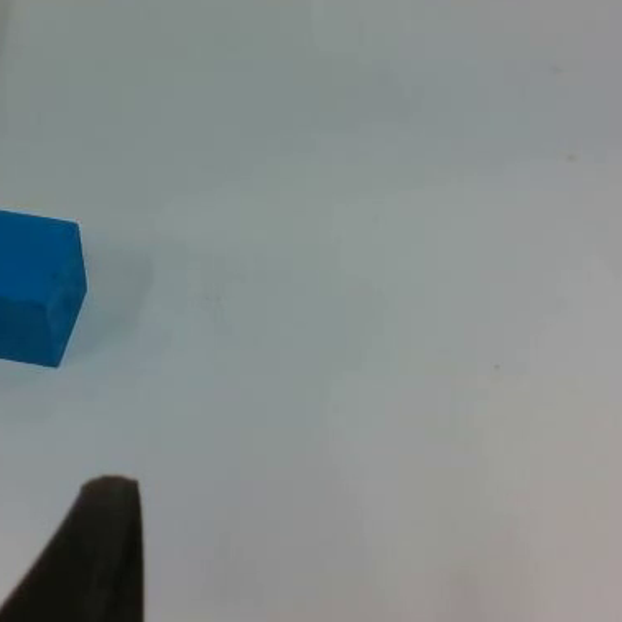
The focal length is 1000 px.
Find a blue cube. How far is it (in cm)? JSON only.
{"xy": [12, 287], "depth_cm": 43.5}
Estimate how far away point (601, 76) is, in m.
0.597
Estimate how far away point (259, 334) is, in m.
0.479
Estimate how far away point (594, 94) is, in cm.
58.6
